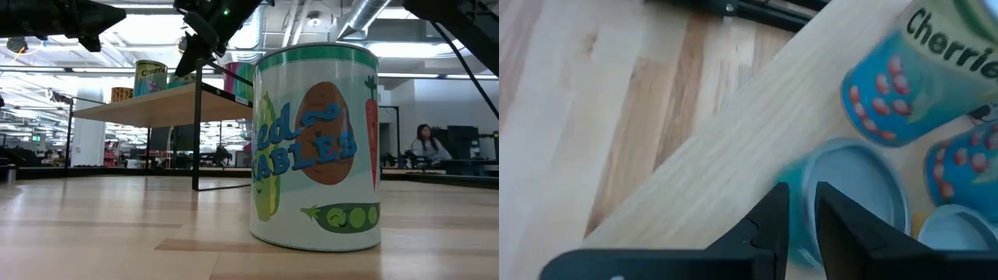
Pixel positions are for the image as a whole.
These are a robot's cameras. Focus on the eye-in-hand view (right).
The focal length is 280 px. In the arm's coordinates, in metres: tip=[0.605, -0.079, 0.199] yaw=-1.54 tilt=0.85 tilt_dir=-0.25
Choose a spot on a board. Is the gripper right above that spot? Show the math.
Board: at (748, 146)
Where the gripper would land: (798, 200)
Error right in the image: about -0.017 m
Error up in the image: about 0.034 m
Image right, in the arm's axes = (cos(yaw), sin(yaw)) = (cos(-1.54), sin(-1.54)) = (0.031, -1.000)
Image up, in the arm's axes = (-sin(yaw), cos(yaw)) = (1.000, 0.031)
Move = error right * image right + error up * image up = -0.017 * (0.031, -1.000) + 0.034 * (1.000, 0.031) = (0.033, 0.018) m
New position = tip + move = (0.605, -0.079) + (0.033, 0.018) = (0.638, -0.061) m
Distance to move = sqrt(0.033^2 + 0.018^2) = 0.038 m
Lined up (within 0.02 m)? 0.038 >= 0.02, so no
